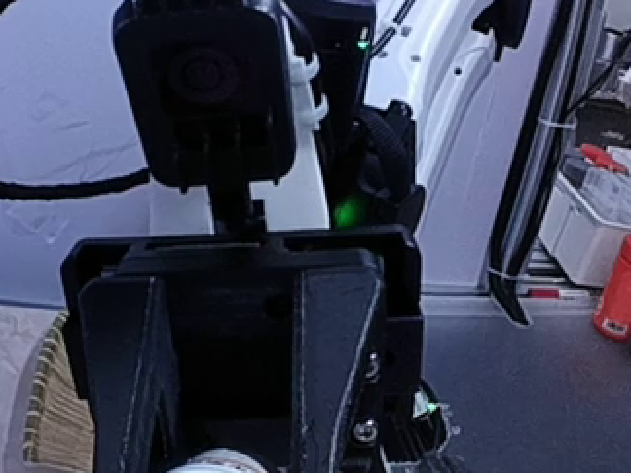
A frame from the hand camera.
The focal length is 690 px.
The camera sees the point at column 538, row 51 at a depth of 65.7 cm.
The segment joining the point at column 92, row 394 and the point at column 620, row 141 has a length of 136.7 cm.
The point at column 199, row 65 sits 13.7 cm from the camera.
Of the point at column 573, row 472 and the point at column 369, row 238, nearest the camera position is the point at column 369, row 238.
The direct distance between the point at column 538, row 51 and the point at column 369, row 238 works out to 54.4 cm.
Between the point at column 92, row 394 and the point at column 620, row 141, the object deeper in the scene is the point at column 620, row 141.
distance from the point at column 199, row 65 to the point at column 170, row 51 is roughly 0.7 cm
The point at column 170, row 51 appears at a camera distance of 13.3 cm.
